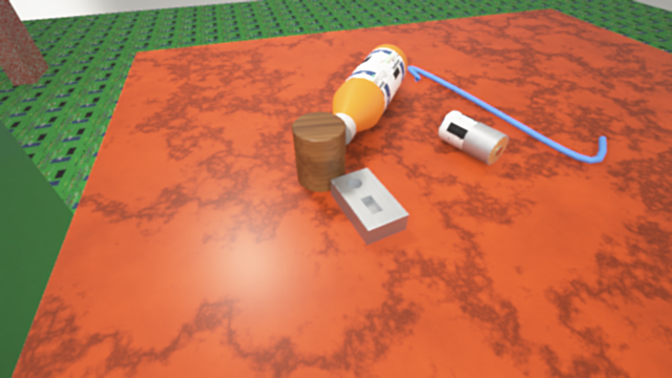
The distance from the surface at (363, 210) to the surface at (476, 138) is 0.148 metres.
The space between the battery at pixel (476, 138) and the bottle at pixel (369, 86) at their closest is 0.064 metres.
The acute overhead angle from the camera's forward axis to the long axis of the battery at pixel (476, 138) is 38 degrees.
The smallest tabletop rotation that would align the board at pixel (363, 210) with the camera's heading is 26 degrees.
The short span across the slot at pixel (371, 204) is 0.010 metres.
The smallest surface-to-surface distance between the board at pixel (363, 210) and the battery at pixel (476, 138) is 0.105 metres.
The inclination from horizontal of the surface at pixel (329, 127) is 0 degrees.
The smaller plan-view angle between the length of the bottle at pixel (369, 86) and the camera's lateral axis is 67 degrees.
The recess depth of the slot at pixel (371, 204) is 0.007 metres.
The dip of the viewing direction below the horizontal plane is 43 degrees.
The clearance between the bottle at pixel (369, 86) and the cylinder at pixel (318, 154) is 0.014 metres.
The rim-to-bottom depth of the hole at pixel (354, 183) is 0.006 metres.
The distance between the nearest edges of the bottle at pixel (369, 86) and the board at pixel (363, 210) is 0.041 metres.
